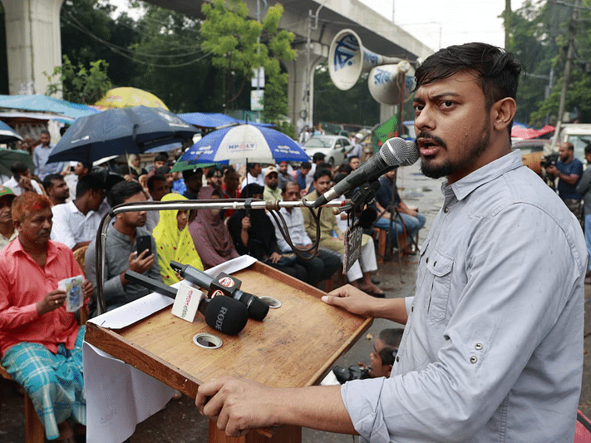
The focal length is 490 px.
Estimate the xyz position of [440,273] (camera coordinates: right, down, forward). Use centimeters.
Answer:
(38, 13, 129)

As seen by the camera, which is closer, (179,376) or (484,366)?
(484,366)

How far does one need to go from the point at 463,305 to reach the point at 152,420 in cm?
307

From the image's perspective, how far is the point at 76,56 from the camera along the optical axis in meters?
25.1

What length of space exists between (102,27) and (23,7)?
11.6m

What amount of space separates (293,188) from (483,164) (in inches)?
209

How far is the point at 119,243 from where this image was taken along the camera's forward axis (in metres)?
3.80

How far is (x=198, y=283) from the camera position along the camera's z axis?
1.87m

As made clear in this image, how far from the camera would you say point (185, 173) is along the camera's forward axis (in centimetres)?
661

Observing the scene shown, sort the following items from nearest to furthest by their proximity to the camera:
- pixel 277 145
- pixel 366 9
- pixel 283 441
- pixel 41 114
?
1. pixel 283 441
2. pixel 277 145
3. pixel 41 114
4. pixel 366 9

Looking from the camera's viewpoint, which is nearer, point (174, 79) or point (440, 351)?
point (440, 351)

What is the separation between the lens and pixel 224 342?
1614 millimetres

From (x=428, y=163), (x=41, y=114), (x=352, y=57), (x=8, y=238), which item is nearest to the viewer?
(x=428, y=163)

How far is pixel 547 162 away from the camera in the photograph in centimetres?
977

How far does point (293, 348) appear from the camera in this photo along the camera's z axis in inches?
65.2

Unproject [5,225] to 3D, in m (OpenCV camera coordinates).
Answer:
(-2.37, 0.03, 3.94)

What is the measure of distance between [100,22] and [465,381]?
29646mm

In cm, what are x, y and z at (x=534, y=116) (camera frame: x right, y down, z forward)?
(1825, -802, 3806)

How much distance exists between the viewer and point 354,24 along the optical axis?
31.9 meters

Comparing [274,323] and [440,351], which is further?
[274,323]

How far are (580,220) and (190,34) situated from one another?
31600 millimetres

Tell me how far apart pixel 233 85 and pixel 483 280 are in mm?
36965

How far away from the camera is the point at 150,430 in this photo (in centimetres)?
342
